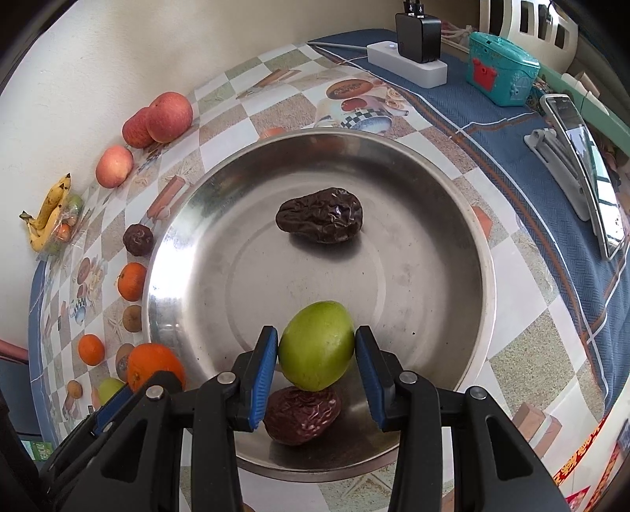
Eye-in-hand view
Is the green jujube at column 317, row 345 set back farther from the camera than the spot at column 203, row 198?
No.

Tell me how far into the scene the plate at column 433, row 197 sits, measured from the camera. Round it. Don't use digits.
Thirteen centimetres.

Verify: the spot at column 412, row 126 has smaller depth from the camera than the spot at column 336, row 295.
No.

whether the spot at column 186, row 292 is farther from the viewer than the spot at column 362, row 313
Yes.

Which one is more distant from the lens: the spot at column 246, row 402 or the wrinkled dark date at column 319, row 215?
The wrinkled dark date at column 319, row 215.

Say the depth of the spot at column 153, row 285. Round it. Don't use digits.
Sixteen centimetres.

